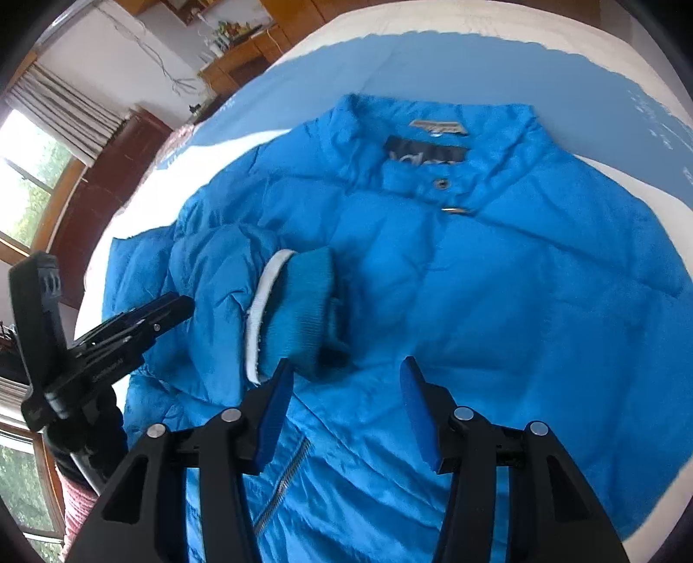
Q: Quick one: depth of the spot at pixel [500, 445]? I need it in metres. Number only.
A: 0.062
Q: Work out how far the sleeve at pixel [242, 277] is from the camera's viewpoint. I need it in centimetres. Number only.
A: 13.1
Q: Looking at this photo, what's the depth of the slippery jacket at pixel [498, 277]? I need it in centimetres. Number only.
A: 10.4
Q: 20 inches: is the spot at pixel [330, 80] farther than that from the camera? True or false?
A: False.
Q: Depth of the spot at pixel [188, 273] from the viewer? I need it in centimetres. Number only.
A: 15.3
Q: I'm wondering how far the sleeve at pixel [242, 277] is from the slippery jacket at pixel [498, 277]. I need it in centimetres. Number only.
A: 12.3
